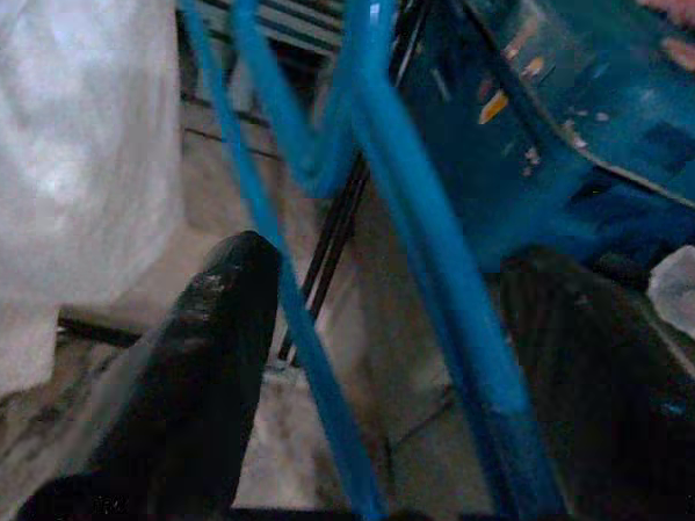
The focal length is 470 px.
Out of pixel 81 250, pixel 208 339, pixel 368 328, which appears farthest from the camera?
pixel 368 328

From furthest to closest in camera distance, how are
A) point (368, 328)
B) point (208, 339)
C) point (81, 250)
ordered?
point (368, 328), point (81, 250), point (208, 339)

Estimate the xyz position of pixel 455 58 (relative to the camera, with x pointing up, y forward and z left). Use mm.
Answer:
(267, 615, -143)

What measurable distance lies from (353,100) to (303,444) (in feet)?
2.53

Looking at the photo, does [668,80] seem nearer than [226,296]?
No

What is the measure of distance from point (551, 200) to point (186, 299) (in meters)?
0.45

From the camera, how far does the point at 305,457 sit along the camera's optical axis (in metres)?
0.78

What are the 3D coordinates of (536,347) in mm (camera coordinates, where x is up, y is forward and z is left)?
(-15, 83, -34)

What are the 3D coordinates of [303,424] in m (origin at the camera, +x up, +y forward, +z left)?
(-0.278, 0.808, 0.075)

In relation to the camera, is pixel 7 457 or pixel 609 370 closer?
pixel 609 370

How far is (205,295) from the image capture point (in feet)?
0.24

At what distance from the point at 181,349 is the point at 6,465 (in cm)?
77.6

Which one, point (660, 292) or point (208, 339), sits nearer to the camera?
point (208, 339)

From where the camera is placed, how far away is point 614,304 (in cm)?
7.4

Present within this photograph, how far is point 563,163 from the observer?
1.439 ft

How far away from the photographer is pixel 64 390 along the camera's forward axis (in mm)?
722

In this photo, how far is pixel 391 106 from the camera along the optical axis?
0.09 meters

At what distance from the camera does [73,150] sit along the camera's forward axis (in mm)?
204

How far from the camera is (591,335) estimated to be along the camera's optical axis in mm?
70

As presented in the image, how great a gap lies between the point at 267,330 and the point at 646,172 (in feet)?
1.44

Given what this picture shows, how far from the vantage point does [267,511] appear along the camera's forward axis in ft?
0.18

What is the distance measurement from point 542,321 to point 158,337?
0.207 feet

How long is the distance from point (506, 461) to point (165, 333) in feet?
0.17
